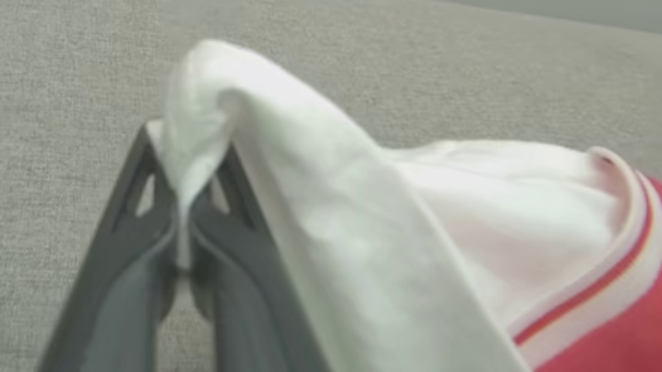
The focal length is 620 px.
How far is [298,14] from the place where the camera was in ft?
1.228

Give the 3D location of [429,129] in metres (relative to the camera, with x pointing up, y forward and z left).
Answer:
(0.029, 0.330, -0.047)

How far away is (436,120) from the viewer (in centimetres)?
33.7

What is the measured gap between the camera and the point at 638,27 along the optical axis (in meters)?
0.842

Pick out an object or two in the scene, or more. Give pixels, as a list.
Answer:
- white sleeve [261,141]

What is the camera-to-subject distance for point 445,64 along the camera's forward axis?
385mm

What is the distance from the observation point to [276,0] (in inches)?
15.08

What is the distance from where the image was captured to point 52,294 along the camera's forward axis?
0.633ft

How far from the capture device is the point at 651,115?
428mm

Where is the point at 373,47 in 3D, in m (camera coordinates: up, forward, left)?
(0.081, 0.373, -0.025)

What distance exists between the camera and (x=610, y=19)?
821 mm
